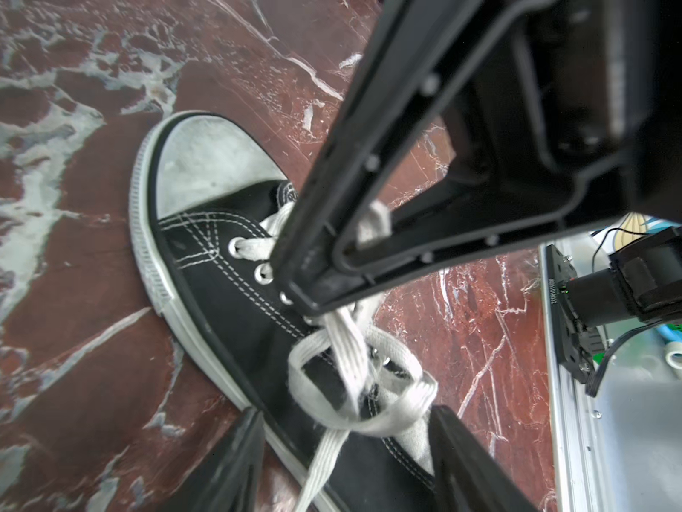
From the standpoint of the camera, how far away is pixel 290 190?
0.167 metres

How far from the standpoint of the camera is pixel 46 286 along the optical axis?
0.123 m

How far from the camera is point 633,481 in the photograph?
32.5 cm

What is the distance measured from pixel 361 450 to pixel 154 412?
9.7cm

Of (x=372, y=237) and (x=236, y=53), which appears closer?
(x=372, y=237)

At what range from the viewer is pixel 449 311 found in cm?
26.6

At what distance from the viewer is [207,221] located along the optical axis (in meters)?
0.134

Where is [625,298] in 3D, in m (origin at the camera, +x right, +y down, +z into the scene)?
(0.341, 0.047, 0.338)

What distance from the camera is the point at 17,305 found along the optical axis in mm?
116

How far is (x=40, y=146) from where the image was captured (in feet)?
0.461

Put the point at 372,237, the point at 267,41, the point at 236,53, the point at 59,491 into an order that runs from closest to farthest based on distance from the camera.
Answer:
the point at 372,237
the point at 59,491
the point at 236,53
the point at 267,41

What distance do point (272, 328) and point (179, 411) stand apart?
0.172ft

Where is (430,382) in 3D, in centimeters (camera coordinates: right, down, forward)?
(3.9, 5.2, 12.5)

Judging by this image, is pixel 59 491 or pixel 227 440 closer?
pixel 227 440

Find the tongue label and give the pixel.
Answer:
[290,190]

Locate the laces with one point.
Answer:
[346,355]

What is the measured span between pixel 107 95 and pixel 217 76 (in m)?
0.078

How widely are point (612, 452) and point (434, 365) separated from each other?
290 mm

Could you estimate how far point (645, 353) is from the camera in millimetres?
524
